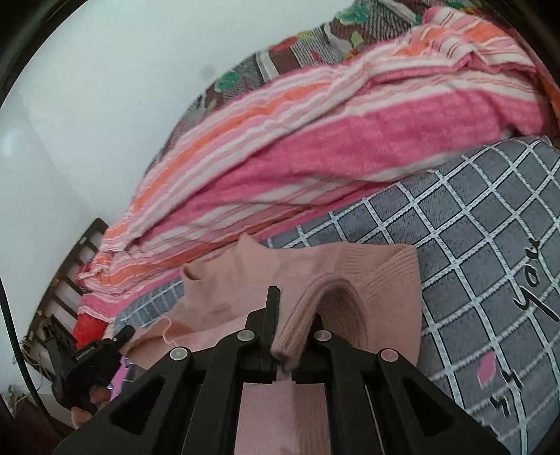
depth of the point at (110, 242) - 478 mm
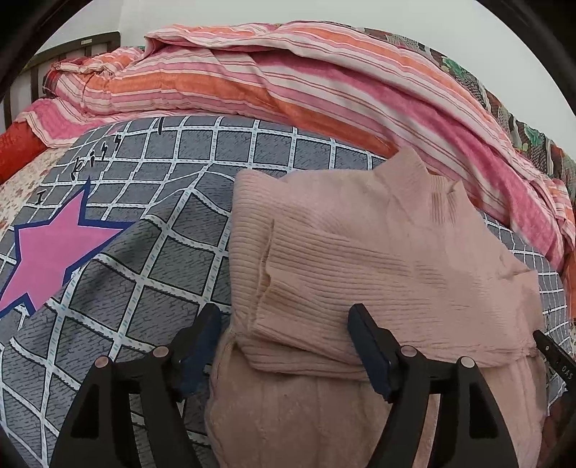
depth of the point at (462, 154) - 219 mm
